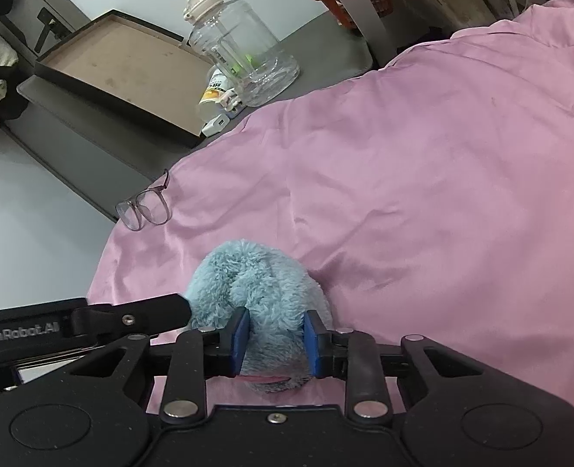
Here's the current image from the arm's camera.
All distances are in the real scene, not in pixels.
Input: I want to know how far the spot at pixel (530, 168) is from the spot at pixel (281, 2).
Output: 75.3 centimetres
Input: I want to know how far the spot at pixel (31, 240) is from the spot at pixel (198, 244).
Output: 125.7 centimetres
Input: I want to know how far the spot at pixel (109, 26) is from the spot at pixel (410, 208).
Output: 87.2 centimetres
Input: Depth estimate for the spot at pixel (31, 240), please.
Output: 106.5 centimetres
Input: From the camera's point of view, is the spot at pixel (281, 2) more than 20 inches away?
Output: yep
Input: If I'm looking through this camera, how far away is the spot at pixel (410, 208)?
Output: 18.8 centimetres
